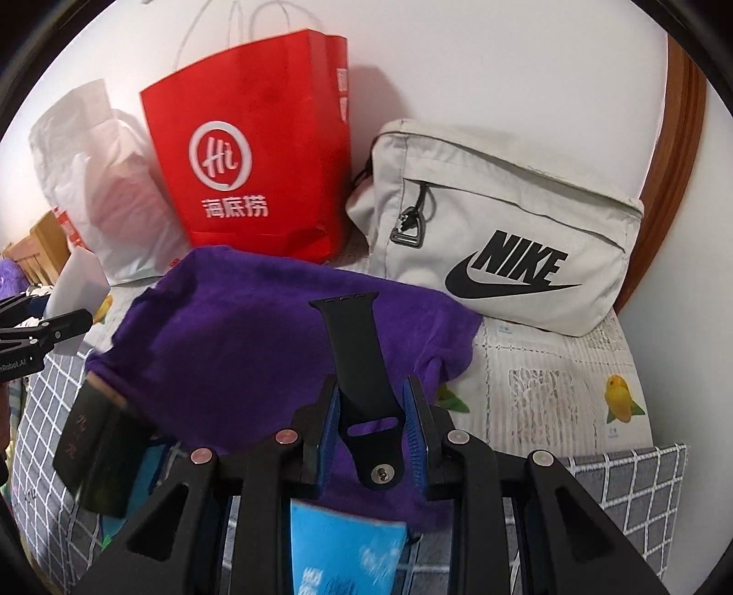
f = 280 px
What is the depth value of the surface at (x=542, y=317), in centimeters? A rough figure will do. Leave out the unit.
26
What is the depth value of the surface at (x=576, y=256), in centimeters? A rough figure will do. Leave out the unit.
22
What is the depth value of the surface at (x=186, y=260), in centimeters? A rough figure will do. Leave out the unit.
31
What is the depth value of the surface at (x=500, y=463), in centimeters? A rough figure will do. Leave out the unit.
7
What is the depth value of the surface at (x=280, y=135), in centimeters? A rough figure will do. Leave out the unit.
22
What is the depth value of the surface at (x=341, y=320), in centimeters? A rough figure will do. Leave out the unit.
14
